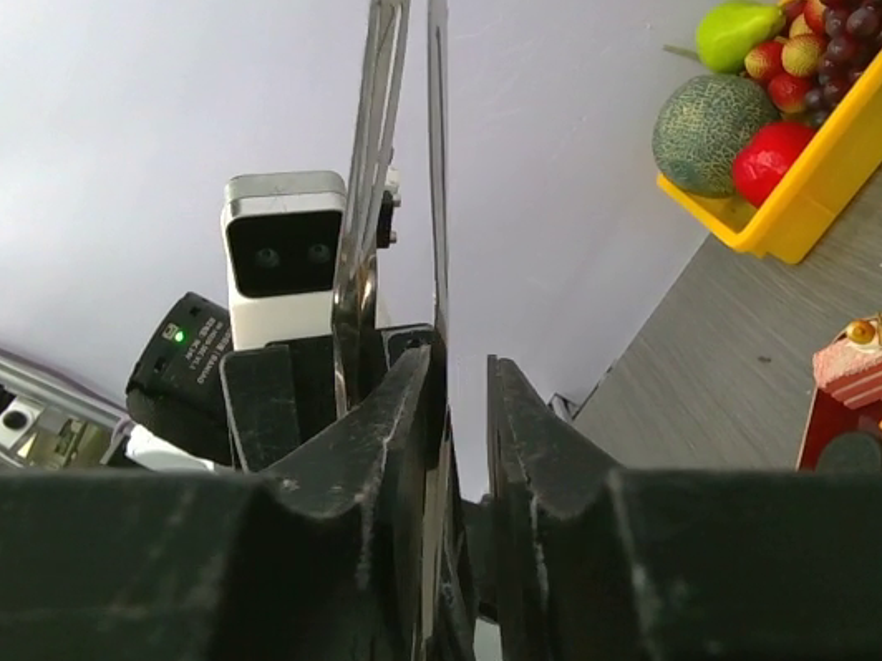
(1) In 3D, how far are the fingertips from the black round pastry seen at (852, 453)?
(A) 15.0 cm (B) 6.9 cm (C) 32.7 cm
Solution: C
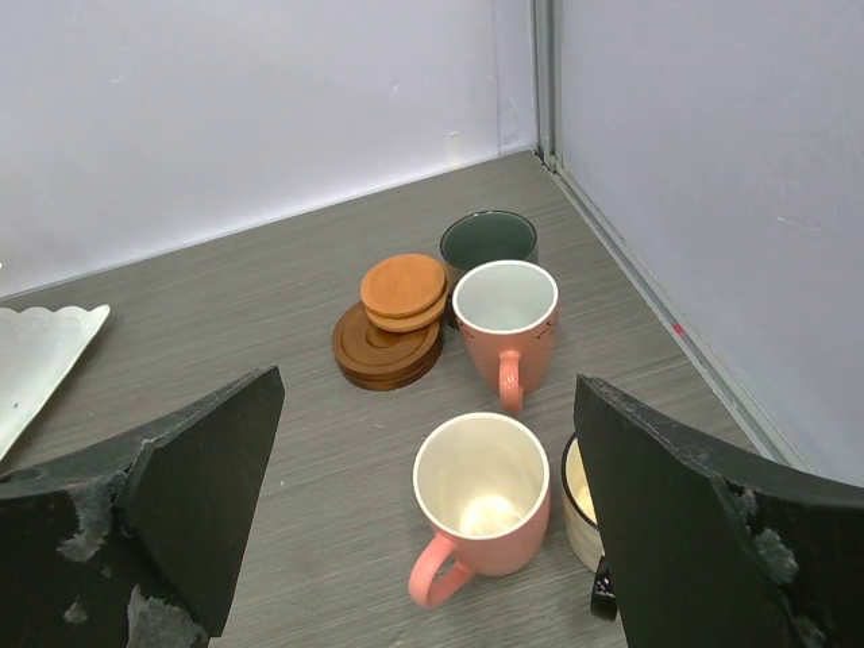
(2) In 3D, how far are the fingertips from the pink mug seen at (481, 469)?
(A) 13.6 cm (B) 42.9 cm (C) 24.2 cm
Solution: C
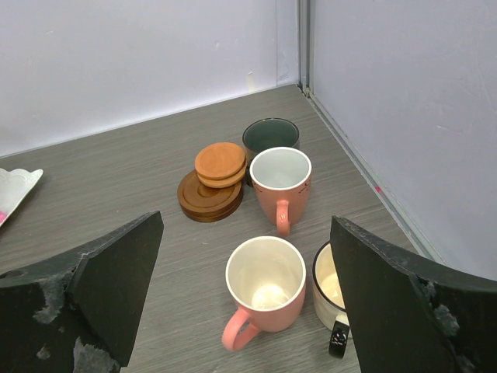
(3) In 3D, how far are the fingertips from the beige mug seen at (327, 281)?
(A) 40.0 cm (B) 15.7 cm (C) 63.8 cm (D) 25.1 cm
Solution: D
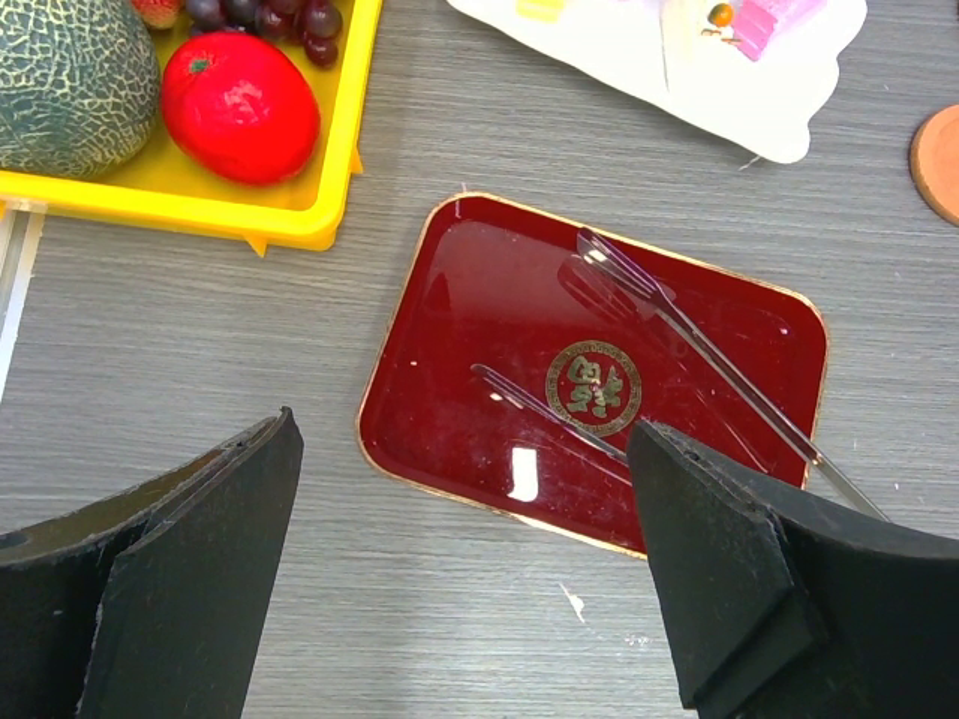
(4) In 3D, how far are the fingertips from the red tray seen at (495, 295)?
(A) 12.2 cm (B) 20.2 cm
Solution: B
